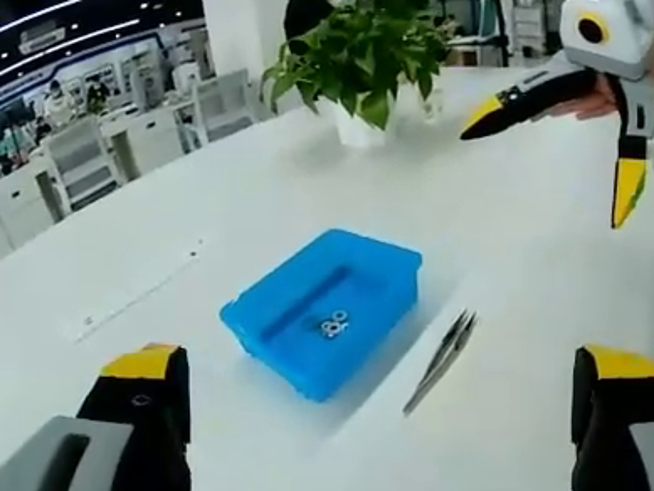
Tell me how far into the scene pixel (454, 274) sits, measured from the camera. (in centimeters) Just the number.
36.9

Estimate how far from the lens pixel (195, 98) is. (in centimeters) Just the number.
236.2

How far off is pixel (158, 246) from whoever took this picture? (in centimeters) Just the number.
56.7

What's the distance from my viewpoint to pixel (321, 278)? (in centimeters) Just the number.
40.2

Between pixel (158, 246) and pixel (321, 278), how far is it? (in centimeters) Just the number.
33.0

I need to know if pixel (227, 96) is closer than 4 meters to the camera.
Yes.

